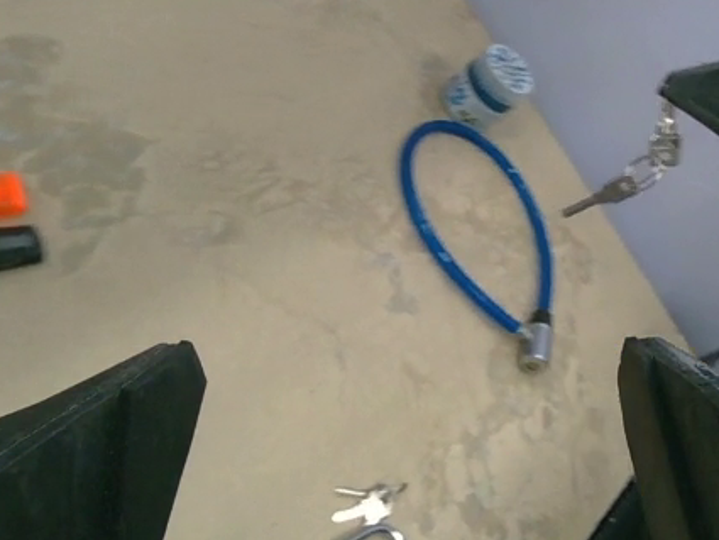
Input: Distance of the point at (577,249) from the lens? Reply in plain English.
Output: The depth of the point at (577,249) is 0.763 m.
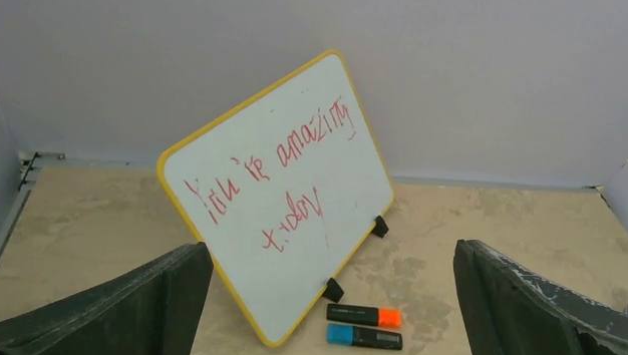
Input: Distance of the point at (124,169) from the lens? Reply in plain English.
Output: The depth of the point at (124,169) is 0.738 m.
